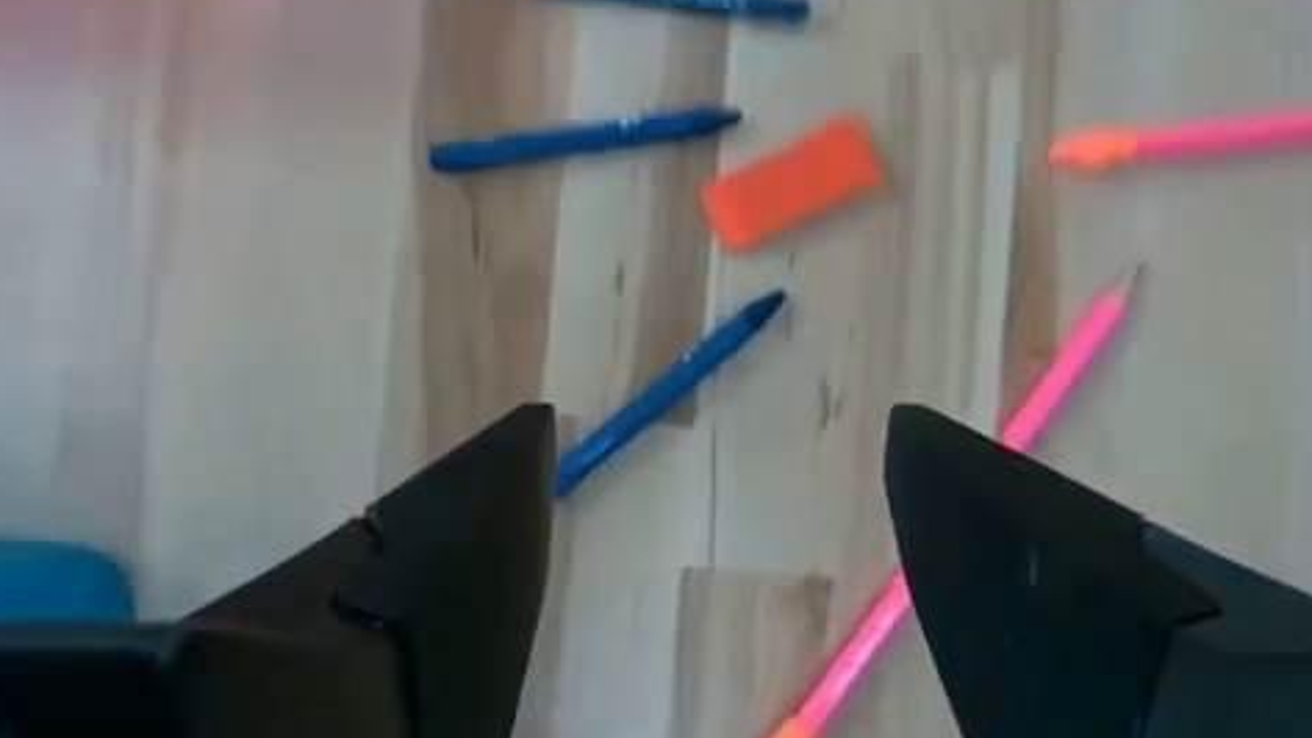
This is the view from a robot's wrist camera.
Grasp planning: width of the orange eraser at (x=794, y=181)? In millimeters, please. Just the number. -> 22
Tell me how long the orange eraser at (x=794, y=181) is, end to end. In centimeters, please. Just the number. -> 5.3
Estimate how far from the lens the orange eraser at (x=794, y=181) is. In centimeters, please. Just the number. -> 26.0
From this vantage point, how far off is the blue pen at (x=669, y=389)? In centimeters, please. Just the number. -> 25.6
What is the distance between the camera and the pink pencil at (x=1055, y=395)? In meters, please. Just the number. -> 0.263
